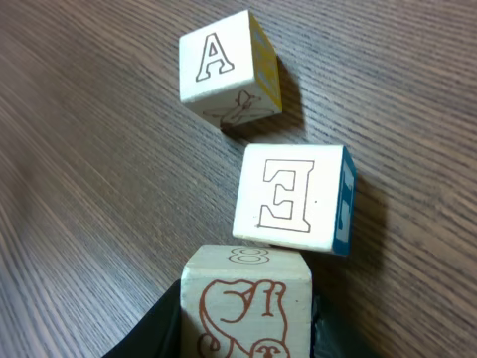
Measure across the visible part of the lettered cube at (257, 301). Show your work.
Physical span ≈ 3.1 cm
Edge pixels: (181, 301), (311, 301)
Span in the image = 311 − 181 = 130 px
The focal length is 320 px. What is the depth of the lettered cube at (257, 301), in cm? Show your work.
Depth = focal length × physical span ÷ span in the image = 320 × 3.1 ÷ 130 = 7.6 cm
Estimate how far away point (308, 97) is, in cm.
13.0
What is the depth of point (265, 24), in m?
0.147
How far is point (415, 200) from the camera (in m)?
0.106
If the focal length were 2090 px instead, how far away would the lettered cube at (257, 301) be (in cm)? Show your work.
Depth = focal length × physical span ÷ span in the image = 2090 × 3.1 ÷ 130 = 49.8 cm
